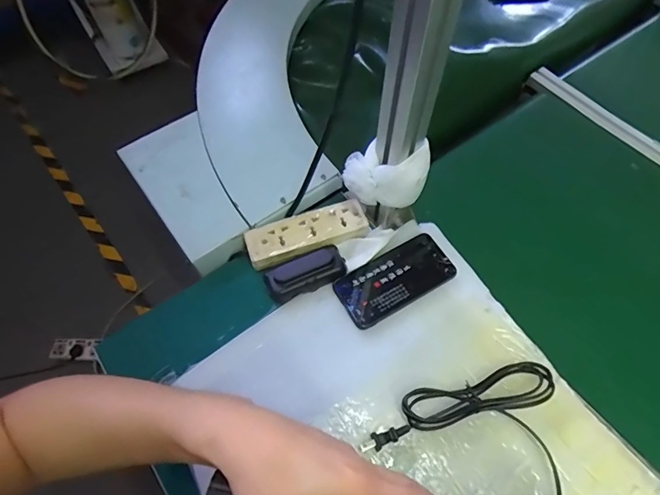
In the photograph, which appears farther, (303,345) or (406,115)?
(303,345)

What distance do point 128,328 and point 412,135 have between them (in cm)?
45.1

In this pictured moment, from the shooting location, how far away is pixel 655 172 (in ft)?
2.260

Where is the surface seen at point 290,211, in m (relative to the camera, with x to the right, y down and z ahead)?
(-0.056, -0.052, 0.614)

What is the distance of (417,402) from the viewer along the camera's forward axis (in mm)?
486

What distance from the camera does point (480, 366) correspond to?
1.688ft

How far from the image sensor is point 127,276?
1.611 metres

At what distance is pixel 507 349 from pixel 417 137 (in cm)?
28.1

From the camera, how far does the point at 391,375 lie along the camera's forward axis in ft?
1.680

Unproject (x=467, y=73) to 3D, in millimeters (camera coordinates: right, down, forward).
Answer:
(263, -333, 811)

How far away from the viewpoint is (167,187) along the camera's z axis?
0.658 m

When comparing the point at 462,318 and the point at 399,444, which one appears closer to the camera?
the point at 399,444

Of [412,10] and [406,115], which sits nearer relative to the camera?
[412,10]

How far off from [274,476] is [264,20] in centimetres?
89.1

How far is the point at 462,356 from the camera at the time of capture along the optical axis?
0.522m

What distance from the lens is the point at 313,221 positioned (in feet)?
1.967

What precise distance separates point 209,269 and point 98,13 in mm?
1884

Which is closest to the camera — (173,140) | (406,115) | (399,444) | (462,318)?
(406,115)

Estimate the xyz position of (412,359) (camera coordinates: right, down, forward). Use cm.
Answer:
(10.2, 13.7, 52.2)

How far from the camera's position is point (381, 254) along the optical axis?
58.3 cm

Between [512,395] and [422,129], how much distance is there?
0.321m

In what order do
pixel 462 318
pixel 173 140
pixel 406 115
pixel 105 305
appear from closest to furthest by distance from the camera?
pixel 406 115, pixel 462 318, pixel 173 140, pixel 105 305

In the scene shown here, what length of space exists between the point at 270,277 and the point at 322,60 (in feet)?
1.599
